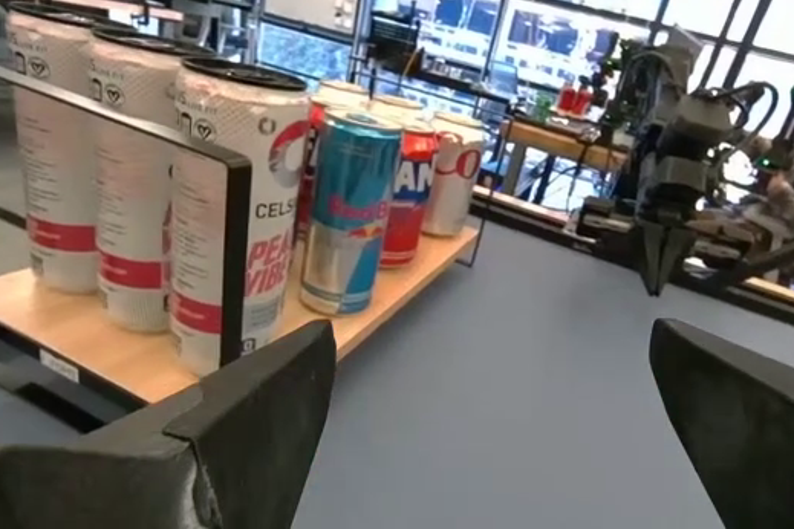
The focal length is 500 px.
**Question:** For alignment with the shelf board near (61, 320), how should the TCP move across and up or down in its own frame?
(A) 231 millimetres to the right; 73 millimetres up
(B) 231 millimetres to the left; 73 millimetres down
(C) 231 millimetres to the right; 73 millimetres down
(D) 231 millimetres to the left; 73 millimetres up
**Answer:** B

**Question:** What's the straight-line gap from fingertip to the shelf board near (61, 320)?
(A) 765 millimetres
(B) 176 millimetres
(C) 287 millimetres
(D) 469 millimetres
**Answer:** C

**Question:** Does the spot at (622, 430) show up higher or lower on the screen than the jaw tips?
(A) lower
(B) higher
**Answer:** A

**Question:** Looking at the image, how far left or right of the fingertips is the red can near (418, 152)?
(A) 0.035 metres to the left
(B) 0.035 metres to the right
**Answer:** A

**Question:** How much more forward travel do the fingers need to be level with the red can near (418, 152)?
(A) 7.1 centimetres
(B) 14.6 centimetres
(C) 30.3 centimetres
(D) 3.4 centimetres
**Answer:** C

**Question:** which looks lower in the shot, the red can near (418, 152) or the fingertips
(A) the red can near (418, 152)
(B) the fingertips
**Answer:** B

